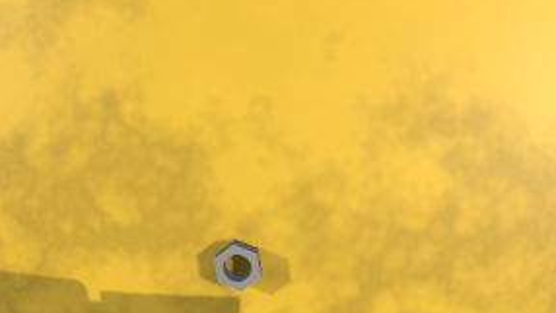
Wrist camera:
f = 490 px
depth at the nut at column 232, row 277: 217 mm
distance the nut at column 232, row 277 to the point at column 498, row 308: 134 mm
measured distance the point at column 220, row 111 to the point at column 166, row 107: 25 mm
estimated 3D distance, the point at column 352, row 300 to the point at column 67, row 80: 171 mm
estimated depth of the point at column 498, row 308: 223 mm
